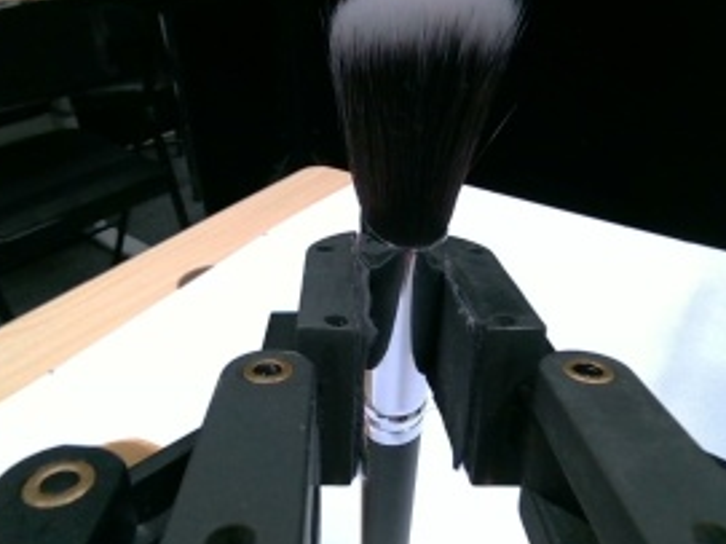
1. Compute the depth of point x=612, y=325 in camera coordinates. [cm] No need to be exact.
40cm
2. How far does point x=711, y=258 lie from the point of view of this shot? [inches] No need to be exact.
19in
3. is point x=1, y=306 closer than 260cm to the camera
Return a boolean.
true
